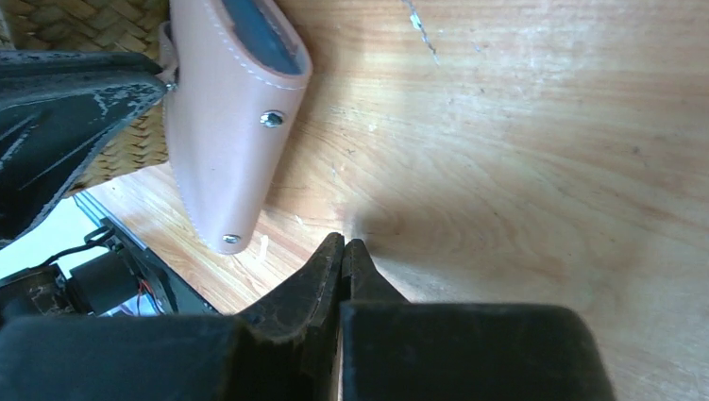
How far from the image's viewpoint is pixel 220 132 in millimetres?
133

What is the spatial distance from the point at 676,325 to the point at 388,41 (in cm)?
9.2

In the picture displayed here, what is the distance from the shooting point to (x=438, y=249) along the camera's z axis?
12.4 centimetres

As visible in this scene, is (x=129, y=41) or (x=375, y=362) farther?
(x=129, y=41)

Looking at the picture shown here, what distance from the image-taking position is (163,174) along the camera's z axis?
0.288 meters

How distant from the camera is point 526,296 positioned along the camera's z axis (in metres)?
0.108

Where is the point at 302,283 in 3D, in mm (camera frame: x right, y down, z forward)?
(-12, 20, 96)

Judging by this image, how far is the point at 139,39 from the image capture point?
15.8 cm

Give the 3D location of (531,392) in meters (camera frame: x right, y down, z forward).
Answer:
(0.013, 0.014, 0.030)

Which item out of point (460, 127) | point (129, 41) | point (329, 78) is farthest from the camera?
point (129, 41)

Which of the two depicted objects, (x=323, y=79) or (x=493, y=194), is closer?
(x=493, y=194)

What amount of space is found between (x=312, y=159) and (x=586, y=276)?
9.7cm

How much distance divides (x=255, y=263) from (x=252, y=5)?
15.3 centimetres

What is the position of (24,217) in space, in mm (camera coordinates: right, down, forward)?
(-120, 6, 148)

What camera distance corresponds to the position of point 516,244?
0.103 meters

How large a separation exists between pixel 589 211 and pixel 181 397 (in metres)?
0.085

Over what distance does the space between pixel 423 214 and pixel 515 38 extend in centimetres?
5.7

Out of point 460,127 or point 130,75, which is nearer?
point 460,127

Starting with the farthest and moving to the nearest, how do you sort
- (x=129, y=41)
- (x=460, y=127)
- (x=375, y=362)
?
(x=129, y=41) > (x=460, y=127) > (x=375, y=362)

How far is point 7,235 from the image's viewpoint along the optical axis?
14.5 centimetres

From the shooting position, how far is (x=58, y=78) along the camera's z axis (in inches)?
4.90

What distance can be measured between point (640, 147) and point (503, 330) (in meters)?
0.062

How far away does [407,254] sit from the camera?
0.136m
